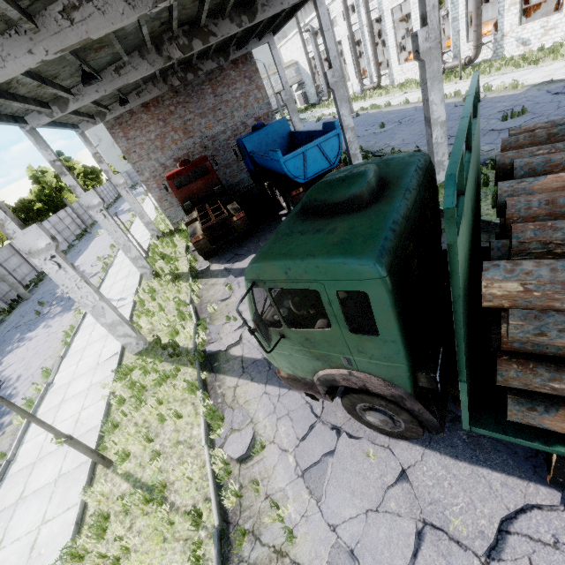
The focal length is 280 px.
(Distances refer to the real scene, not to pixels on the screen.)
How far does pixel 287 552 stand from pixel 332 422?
76.1 inches

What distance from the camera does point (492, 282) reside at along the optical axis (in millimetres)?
1912

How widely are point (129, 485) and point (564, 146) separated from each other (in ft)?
28.9

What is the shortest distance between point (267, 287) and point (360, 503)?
3.60 meters

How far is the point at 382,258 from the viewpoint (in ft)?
8.50

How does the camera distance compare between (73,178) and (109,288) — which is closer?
(73,178)

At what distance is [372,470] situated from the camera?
444 cm

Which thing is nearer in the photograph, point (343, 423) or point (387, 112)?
point (343, 423)

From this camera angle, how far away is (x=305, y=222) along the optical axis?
3639 millimetres

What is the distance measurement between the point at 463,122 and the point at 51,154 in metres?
14.8

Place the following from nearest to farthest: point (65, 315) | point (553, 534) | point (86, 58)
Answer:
point (553, 534) → point (86, 58) → point (65, 315)

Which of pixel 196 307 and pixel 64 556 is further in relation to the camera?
pixel 196 307

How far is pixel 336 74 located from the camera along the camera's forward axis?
1357 centimetres

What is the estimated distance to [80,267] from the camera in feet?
78.3

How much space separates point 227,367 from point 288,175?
810 cm

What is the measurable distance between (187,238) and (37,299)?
13.4 m

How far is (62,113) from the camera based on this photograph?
1108 cm

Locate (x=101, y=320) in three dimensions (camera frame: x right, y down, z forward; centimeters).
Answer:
(-577, 120, 903)

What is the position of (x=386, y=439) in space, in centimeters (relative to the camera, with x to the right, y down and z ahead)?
(174, 263, 475)

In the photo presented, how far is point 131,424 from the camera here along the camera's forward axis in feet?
24.0

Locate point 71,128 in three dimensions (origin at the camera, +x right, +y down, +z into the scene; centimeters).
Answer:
(-1138, -829, 1521)

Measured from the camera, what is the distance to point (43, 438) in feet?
27.1

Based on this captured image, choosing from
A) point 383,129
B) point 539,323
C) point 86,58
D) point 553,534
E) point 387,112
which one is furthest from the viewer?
point 387,112
